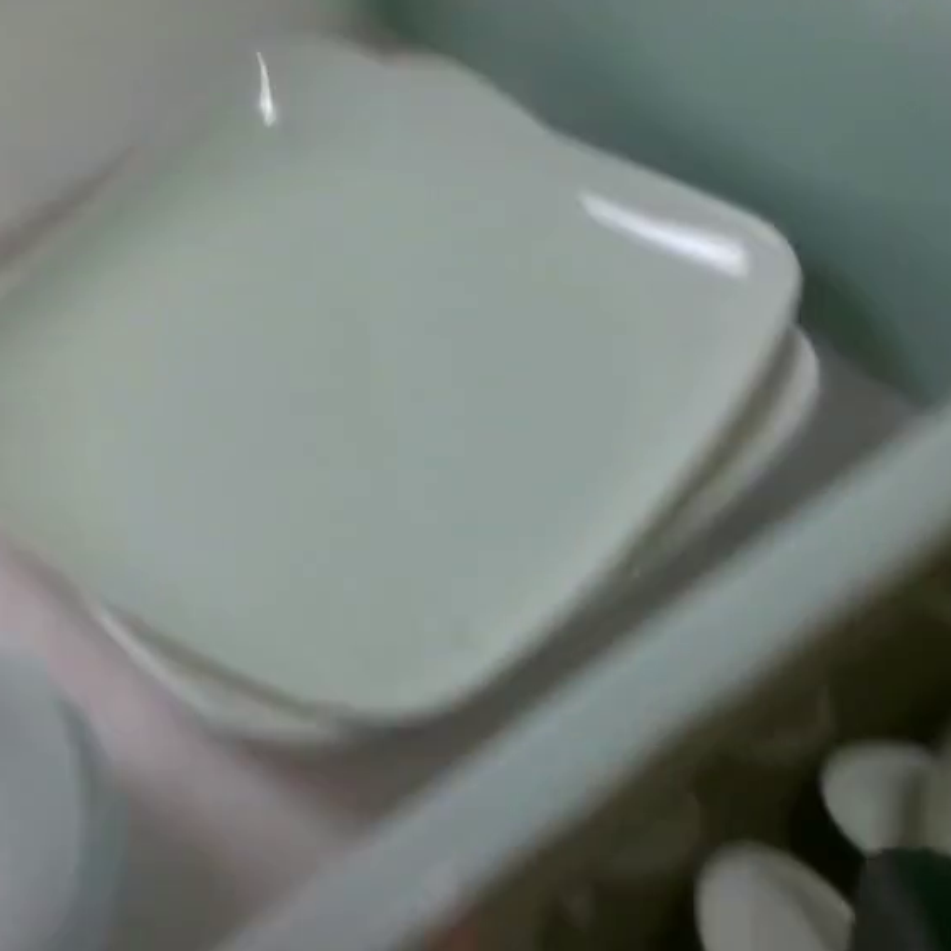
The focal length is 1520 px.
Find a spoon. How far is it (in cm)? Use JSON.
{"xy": [876, 770], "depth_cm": 38.8}
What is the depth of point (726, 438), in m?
0.46
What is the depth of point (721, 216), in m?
0.48
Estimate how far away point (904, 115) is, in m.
0.44
